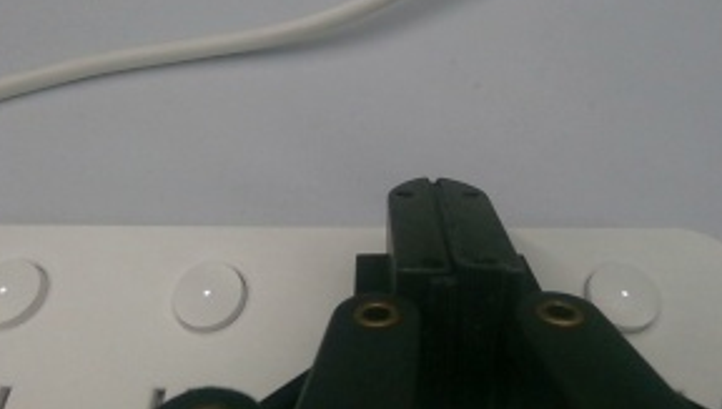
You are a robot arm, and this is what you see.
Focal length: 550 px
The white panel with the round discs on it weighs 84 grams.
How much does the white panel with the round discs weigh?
It weighs 84 grams.
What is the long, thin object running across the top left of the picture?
A white cable
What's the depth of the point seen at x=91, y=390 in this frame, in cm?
roughly 10.5cm
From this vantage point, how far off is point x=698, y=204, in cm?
roughly 15.9cm
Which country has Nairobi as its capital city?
Nairobi is the capital city of Kenya.
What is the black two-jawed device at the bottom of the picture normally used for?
It is used for gripping and picking up objects.
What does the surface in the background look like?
It is a plain, smooth, light grey surface.
